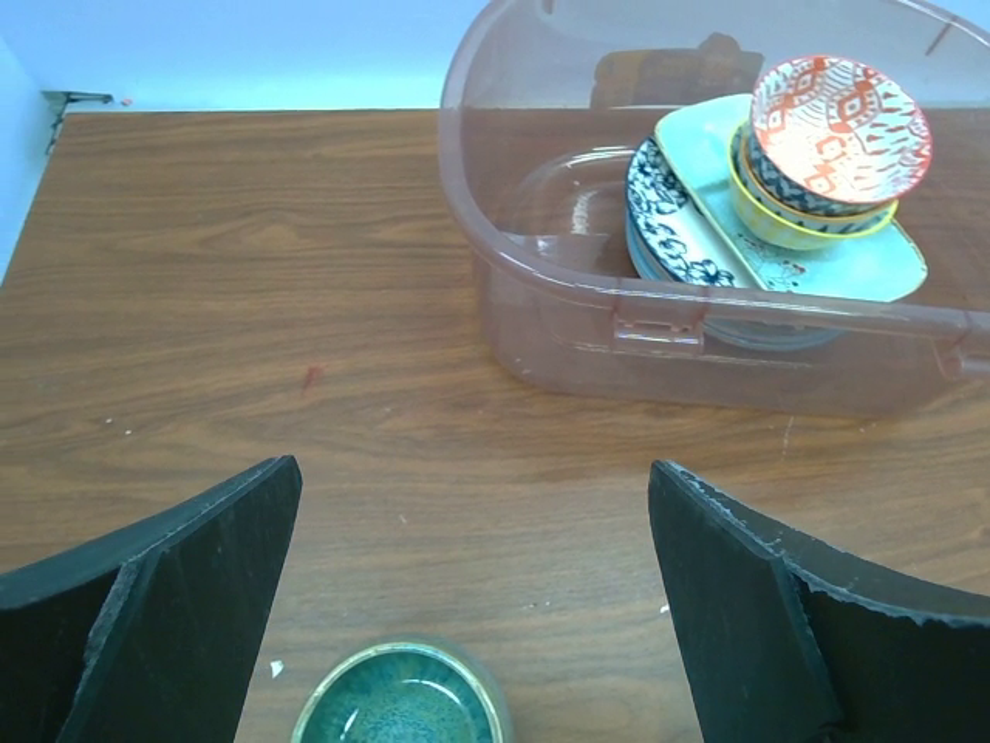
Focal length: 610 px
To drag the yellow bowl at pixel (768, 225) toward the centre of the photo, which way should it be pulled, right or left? left
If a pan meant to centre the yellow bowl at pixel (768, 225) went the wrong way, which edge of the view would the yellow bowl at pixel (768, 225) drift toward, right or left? right
